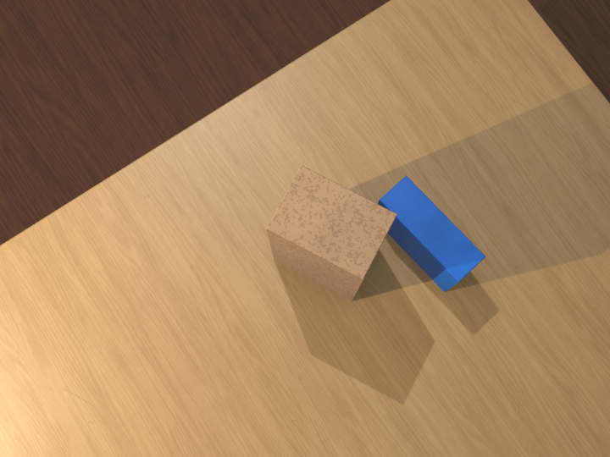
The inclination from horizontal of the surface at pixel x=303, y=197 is 0°.
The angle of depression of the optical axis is 78°.
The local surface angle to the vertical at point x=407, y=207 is 90°.
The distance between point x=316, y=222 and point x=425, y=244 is 0.156 m.
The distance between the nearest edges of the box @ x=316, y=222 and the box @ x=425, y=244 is 0.021 m.
